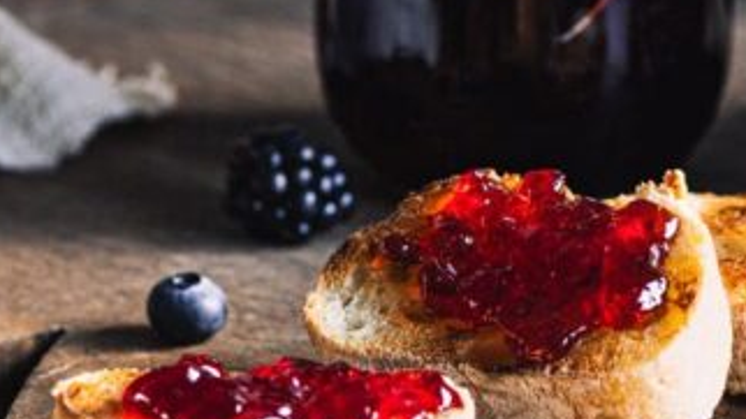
Input: What is the distance between the camera and the bread slice with jam at (x=543, y=304)? (Unit: inches)
Output: The camera is 34.9 inches from the bread slice with jam at (x=543, y=304).
